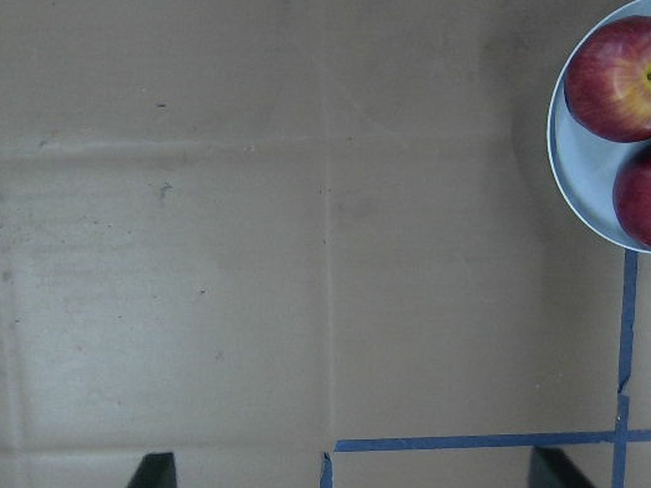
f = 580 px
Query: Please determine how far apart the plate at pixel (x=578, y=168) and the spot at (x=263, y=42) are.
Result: My estimate is 24.5 centimetres.
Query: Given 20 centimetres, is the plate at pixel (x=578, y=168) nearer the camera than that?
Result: No.
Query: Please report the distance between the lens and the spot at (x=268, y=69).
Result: Looks like 41.7 centimetres.
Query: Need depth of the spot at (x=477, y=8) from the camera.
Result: Depth: 41.8 centimetres.
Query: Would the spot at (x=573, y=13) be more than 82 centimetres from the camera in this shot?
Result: No.
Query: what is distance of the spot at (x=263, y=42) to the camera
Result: 41.5 centimetres, roughly.
